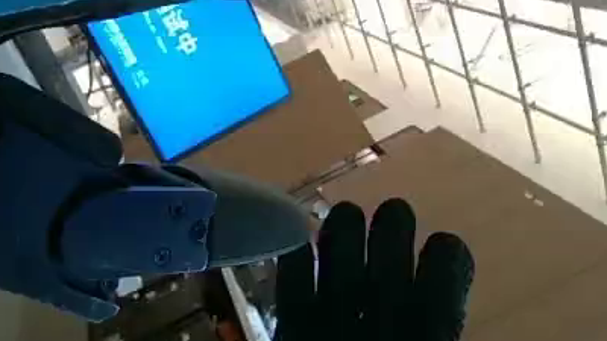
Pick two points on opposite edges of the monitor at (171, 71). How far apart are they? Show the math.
Actual span ≈ 33.1 cm
Endpoints: (123, 97), (259, 25)
Span in pixels = √((259 - 123)² + (97 - 25)²) = 154 px
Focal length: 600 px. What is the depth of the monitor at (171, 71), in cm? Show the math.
Depth = focal length · actual span / span in pixels = 600 · 33.1 / 154 = 129.0 cm
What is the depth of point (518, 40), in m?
3.441
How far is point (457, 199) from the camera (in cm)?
306.3
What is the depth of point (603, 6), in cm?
274.2
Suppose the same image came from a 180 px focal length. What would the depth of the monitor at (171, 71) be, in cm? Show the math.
Depth = focal length · actual span / span in pixels = 180 · 33.1 / 154 = 38.7 cm
